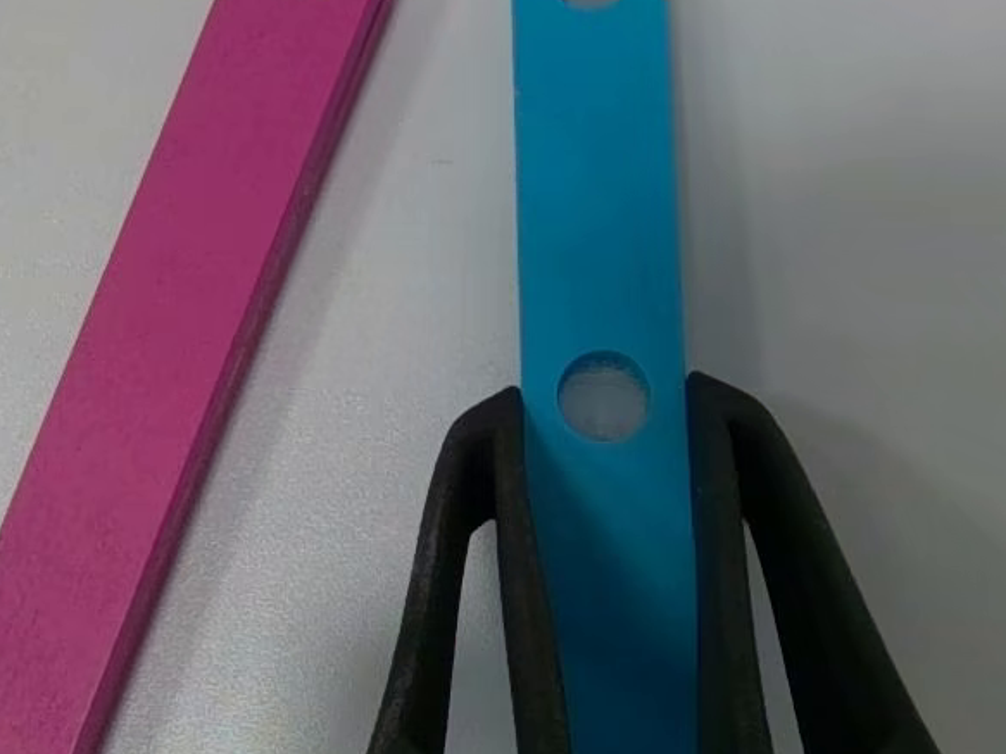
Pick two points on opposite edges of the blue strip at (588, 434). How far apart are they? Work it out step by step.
Real size ~ 1.8 cm
Edges: (525, 438), (685, 430)
Apparent size = sqrt((685 - 525)**2 + (438 - 430)**2) = 160 px
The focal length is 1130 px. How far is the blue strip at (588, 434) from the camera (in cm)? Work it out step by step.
Distance = focal length * real size / apparent size = 1130 * 1.8 / 160 = 12.7 cm
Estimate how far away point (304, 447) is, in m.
0.135
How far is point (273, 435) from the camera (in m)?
0.135
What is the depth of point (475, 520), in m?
0.122
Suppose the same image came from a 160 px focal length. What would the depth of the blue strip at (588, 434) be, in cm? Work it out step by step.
Distance = focal length * real size / apparent size = 160 * 1.8 / 160 = 1.8 cm
